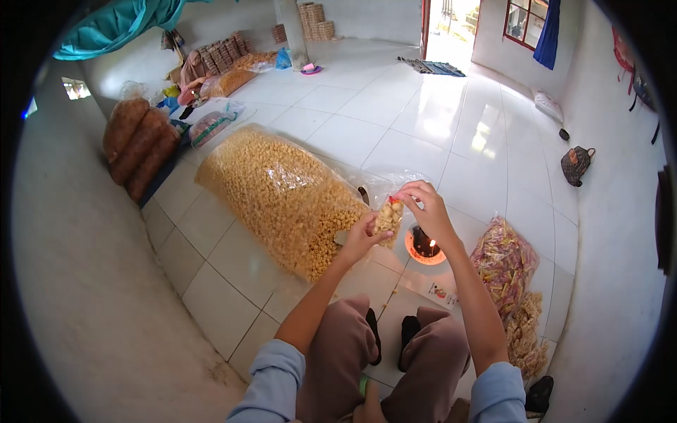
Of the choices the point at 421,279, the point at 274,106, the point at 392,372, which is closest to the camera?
the point at 392,372

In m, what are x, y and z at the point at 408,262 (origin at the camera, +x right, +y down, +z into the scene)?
(0.260, 0.166, 0.799)

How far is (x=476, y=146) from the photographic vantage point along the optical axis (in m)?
2.39

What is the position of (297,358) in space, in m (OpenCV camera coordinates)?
(-0.068, 0.214, 0.280)

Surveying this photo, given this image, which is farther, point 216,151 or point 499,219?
point 216,151

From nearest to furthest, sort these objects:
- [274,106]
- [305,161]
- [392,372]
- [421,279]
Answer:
[392,372] < [421,279] < [305,161] < [274,106]

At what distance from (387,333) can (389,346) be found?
0.160ft

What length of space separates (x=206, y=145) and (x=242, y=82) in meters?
1.09

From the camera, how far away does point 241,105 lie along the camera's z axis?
158.4 centimetres

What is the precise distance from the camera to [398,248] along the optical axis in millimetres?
817

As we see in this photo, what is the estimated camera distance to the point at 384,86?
1516 millimetres

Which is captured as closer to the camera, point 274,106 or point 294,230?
point 294,230

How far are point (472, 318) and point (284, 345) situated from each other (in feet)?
0.96

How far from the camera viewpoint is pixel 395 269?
31.16 inches

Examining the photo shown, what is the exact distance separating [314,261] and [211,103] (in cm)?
227.4

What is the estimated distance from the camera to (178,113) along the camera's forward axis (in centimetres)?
193.0

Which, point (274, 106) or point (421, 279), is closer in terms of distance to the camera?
point (421, 279)

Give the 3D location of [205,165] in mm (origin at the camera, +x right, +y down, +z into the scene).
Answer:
(-653, -260, 867)

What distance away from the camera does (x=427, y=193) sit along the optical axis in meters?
0.34

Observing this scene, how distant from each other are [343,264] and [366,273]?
15.88 inches

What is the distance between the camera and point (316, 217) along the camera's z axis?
833 millimetres

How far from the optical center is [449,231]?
1.024 feet

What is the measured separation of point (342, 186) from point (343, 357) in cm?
64.9
